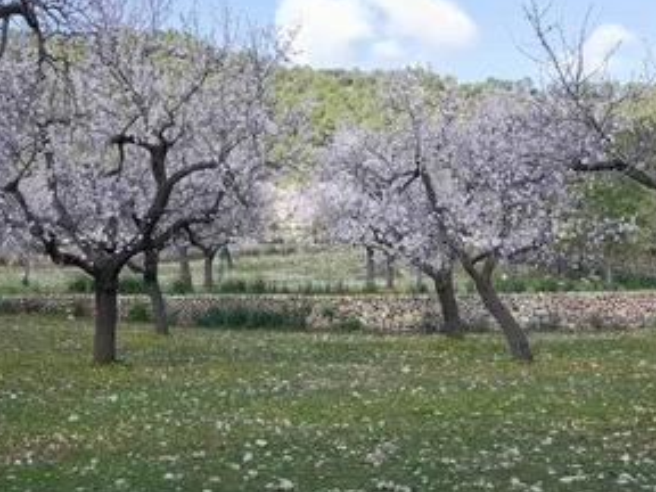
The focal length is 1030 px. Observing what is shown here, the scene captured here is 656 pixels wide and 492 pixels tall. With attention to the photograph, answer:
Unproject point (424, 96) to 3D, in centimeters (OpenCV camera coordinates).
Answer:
(377, -584, 4026)

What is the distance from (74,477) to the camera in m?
11.2

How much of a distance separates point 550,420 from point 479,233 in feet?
44.4

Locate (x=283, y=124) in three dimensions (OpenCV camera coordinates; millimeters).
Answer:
(-1589, -4344, 36442)

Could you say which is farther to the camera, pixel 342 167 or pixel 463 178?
pixel 342 167

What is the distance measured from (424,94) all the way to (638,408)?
2534 centimetres

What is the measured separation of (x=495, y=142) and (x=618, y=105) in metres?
16.3

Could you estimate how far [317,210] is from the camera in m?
65.5

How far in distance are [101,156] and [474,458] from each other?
20.4m

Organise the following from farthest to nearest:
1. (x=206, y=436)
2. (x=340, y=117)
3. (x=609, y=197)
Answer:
(x=340, y=117) → (x=609, y=197) → (x=206, y=436)

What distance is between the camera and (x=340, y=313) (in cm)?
3977

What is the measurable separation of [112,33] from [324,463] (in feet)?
57.5

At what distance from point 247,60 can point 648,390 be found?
17774 mm

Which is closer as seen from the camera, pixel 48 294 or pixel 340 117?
pixel 48 294

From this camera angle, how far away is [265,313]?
3957cm

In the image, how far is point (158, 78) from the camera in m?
27.8

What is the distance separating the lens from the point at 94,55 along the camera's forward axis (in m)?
26.2

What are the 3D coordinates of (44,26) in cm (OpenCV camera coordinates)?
(-367, -285, 1302)

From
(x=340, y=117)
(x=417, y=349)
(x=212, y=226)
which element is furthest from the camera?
(x=340, y=117)

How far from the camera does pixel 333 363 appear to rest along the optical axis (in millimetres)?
25644

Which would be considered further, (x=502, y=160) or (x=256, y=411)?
(x=502, y=160)

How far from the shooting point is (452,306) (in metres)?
33.8

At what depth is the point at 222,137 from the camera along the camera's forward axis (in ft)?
96.0
